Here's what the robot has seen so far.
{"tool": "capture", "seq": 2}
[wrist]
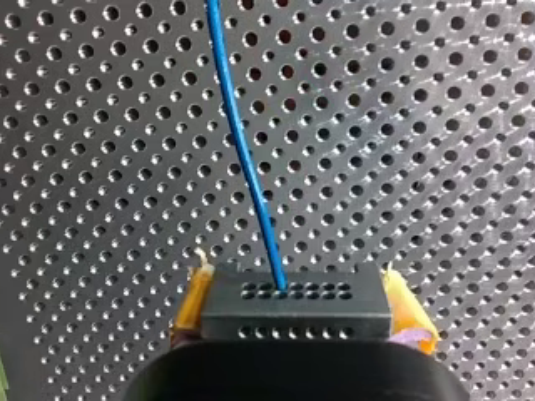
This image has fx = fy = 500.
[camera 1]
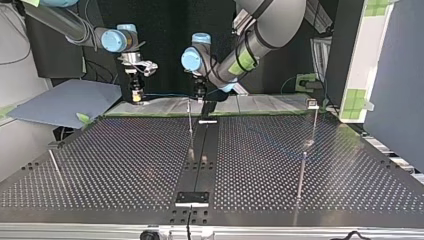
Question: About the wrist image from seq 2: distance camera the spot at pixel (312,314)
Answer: 0.104 meters.

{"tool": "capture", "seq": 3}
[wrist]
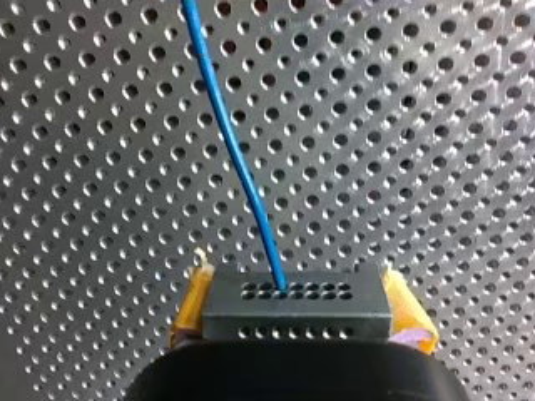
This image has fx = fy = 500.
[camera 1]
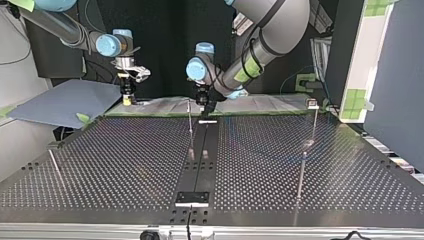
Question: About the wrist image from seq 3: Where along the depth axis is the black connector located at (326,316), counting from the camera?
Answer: 0.104 meters.

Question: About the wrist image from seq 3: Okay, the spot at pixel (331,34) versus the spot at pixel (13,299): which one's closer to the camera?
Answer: The spot at pixel (331,34).

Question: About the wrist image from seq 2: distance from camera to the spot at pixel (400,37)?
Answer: 0.296 meters.

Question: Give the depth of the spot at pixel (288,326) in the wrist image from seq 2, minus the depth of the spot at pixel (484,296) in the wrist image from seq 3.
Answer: -0.250 meters.

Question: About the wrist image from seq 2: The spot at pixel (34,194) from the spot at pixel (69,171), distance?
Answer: 0.032 meters.

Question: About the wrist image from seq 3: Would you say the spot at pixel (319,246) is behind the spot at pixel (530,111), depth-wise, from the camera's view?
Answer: Yes.

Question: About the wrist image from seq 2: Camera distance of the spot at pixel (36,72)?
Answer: 0.321 meters.

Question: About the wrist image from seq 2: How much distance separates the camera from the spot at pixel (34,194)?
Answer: 0.353 meters.

